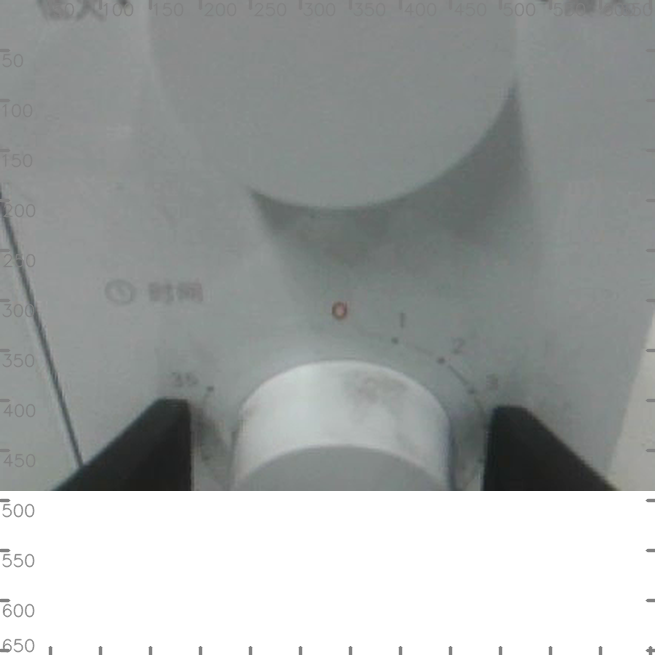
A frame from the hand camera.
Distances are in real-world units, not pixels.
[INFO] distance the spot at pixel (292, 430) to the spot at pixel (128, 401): 2.9cm
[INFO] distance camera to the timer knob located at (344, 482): 11.1cm
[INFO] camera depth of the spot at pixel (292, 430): 11.2cm
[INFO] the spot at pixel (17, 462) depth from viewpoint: 13.6cm
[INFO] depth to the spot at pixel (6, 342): 12.4cm
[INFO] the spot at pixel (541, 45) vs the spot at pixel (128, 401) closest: The spot at pixel (541, 45)
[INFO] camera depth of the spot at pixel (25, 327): 12.2cm
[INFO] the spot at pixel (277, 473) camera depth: 11.0cm
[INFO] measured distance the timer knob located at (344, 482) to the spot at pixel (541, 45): 5.7cm
